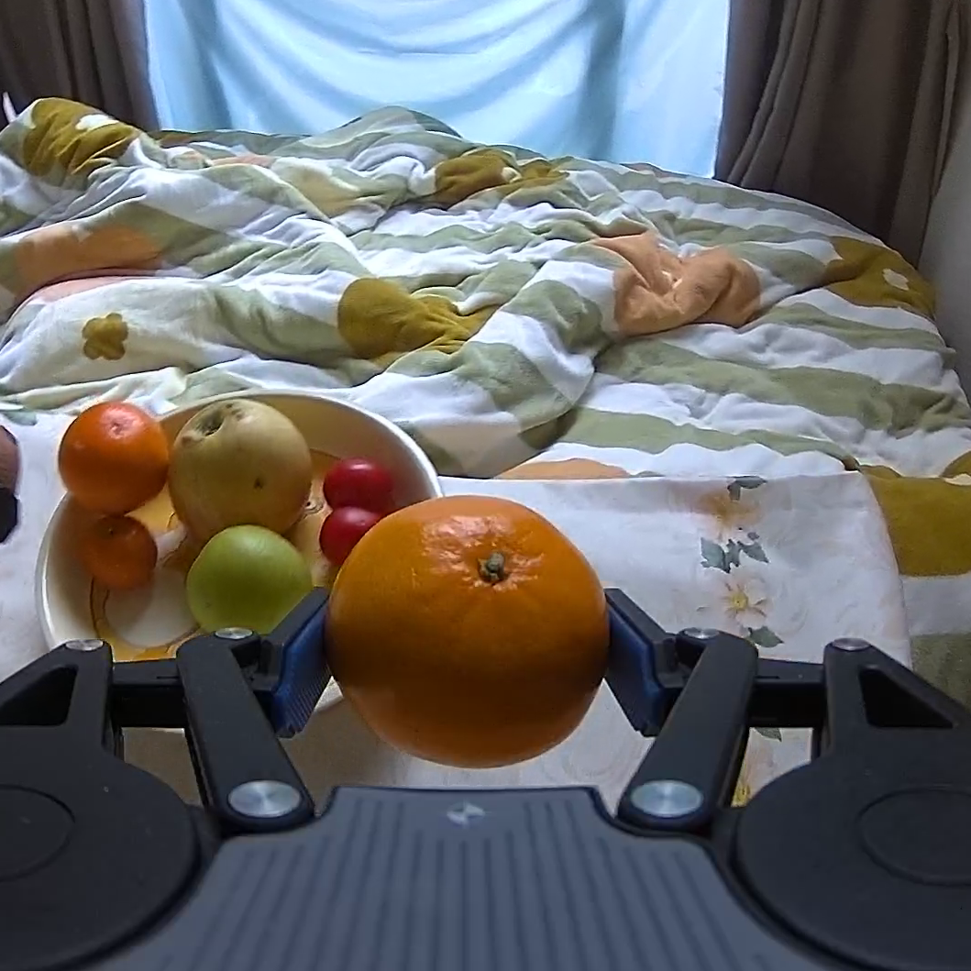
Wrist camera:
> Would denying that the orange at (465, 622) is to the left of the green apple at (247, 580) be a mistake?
no
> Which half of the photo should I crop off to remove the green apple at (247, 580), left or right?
left
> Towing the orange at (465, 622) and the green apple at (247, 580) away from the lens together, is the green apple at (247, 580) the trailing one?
no
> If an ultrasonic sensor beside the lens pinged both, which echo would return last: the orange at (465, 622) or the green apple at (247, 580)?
the green apple
